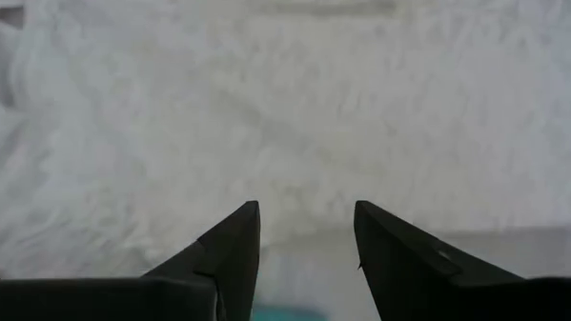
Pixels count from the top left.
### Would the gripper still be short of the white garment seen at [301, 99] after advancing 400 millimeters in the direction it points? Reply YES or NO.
NO

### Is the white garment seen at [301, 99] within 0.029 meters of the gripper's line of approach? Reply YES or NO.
YES

